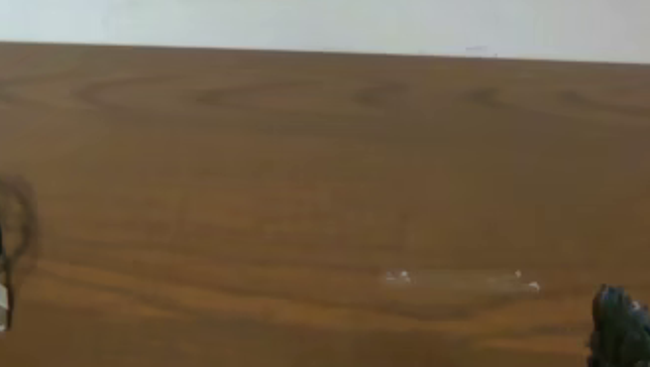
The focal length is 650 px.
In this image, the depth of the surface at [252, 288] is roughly 34.4 cm.
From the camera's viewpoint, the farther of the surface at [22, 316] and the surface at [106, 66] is the surface at [106, 66].
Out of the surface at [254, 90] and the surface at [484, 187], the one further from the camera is the surface at [254, 90].
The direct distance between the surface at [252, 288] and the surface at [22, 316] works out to 11.9 cm.
